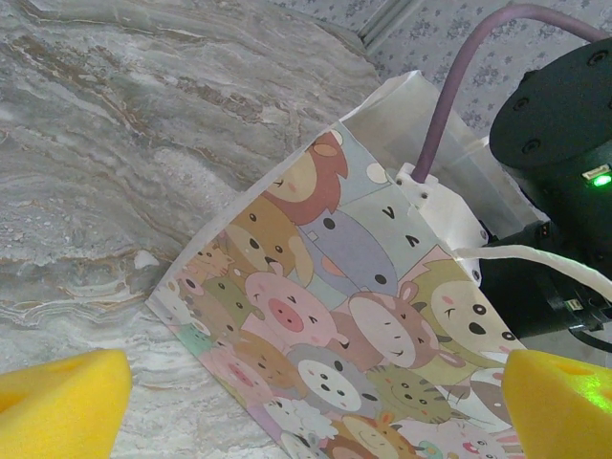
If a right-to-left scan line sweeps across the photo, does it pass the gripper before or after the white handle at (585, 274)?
After.
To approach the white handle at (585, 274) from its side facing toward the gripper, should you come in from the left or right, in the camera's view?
Left.
